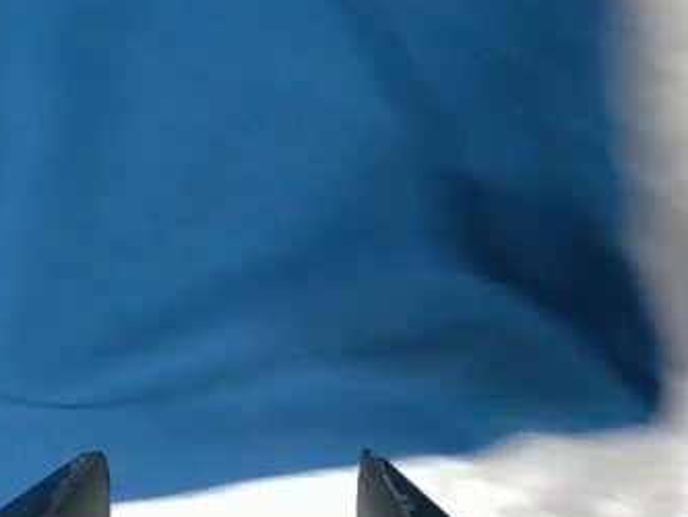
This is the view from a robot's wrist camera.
the blue cloth @ (215, 183) distance from fingertips (centimeters):
8.0
